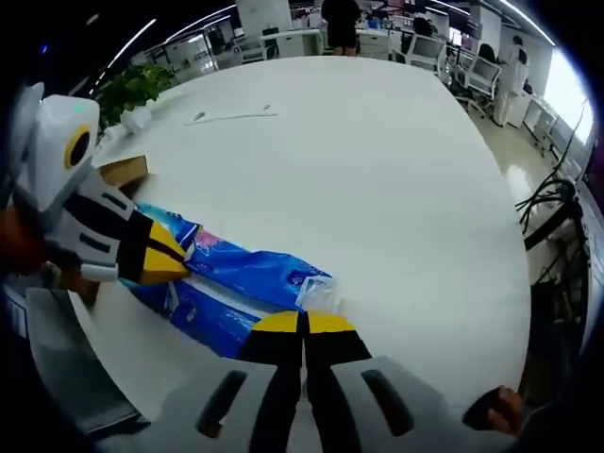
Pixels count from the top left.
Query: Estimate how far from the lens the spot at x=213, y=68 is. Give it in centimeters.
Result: Around 329.7 cm.
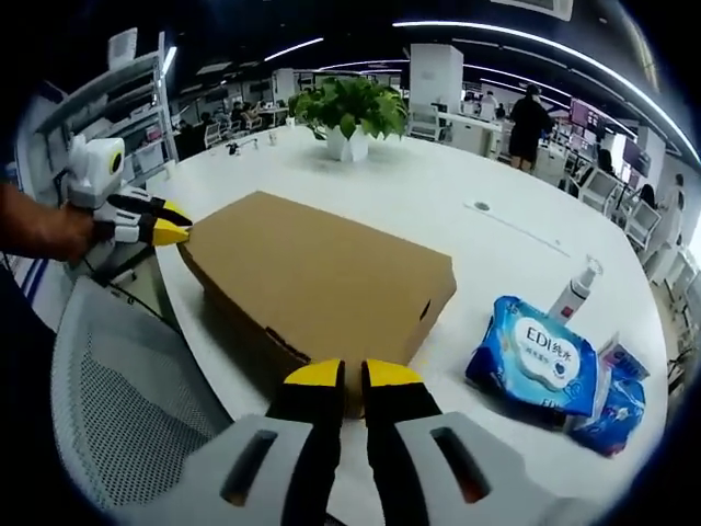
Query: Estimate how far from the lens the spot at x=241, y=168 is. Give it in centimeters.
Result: Around 77.0 cm.
